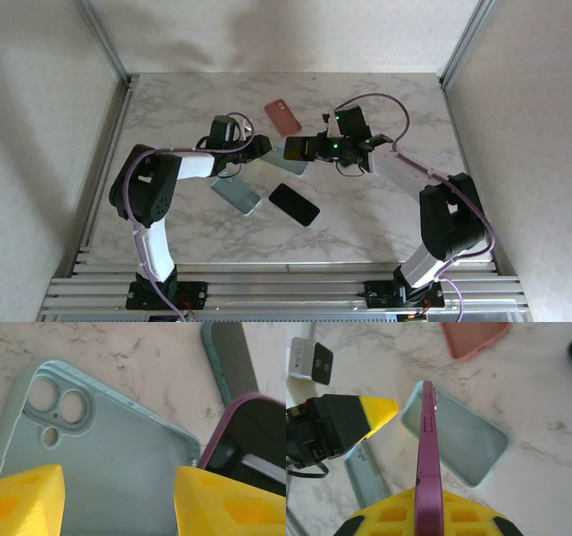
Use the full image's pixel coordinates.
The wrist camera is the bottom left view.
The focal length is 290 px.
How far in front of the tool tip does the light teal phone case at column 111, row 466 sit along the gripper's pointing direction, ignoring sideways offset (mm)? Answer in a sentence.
Counting only the direction the gripper points, the light teal phone case at column 111, row 466 is ahead of the jaw tips by 48 millimeters.

